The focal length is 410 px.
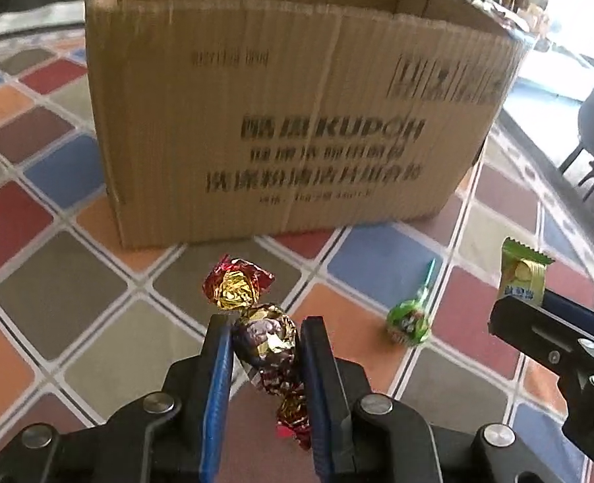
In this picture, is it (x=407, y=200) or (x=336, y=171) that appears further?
(x=407, y=200)

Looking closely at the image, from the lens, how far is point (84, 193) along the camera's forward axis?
255mm

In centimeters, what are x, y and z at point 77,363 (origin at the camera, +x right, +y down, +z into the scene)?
(-11.3, 6.5, 18.2)

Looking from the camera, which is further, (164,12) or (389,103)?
(389,103)

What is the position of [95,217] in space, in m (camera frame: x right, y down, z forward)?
(-0.132, -0.015, 0.243)

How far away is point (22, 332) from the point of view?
18.3 cm

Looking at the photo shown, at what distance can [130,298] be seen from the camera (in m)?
0.213

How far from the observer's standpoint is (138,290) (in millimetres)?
217

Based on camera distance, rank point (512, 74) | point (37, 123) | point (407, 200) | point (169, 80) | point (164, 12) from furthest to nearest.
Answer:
point (37, 123), point (407, 200), point (512, 74), point (169, 80), point (164, 12)

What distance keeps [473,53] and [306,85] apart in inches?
3.57

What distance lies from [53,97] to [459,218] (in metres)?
0.383

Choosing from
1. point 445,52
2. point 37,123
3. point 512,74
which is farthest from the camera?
point 37,123

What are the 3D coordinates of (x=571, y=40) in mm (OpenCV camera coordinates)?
(2201, -1528, 2361)

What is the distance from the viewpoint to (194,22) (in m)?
0.133

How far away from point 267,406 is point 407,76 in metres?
0.176

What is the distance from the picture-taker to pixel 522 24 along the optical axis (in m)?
1.959

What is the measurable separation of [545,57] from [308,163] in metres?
2.764

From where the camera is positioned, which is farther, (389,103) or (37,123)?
(37,123)

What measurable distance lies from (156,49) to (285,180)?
4.06 inches

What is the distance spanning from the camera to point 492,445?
0.066 m

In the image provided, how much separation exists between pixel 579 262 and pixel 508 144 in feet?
0.536

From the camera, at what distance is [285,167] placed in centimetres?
21.1

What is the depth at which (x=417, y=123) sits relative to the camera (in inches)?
8.24
